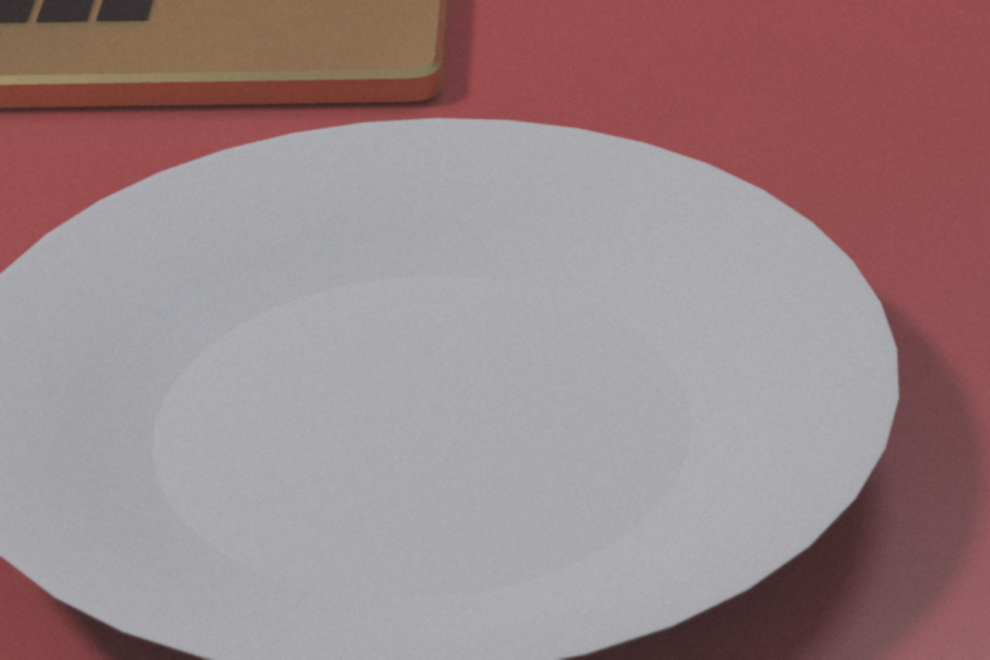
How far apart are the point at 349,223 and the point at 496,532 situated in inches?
5.26

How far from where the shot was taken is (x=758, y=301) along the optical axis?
66.0cm

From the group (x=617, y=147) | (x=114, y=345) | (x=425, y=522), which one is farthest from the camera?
(x=617, y=147)

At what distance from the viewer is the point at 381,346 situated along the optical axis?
2.186 feet

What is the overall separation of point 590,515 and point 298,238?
139mm

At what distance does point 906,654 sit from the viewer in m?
0.568

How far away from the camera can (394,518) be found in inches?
23.91

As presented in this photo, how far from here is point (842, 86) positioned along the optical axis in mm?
781

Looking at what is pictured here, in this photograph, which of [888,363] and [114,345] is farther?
[114,345]

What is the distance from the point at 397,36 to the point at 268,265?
0.127 m

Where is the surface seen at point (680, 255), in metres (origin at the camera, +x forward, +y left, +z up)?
(0.681, -0.049, 0.020)

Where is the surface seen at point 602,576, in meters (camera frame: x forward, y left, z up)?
(0.581, -0.024, -0.056)

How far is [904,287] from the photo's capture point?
0.689 metres

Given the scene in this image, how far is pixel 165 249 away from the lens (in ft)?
2.253

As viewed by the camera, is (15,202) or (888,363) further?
(15,202)

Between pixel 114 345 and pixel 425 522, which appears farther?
pixel 114 345

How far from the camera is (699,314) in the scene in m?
0.666

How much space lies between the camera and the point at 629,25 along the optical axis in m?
0.818

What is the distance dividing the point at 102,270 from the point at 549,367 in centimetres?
12.2

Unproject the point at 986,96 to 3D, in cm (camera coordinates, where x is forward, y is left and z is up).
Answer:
(77.3, -14.8, 7.0)

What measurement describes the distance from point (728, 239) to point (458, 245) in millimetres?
75

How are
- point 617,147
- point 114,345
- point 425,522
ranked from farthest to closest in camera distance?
1. point 617,147
2. point 114,345
3. point 425,522

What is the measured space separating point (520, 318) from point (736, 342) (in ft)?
0.195
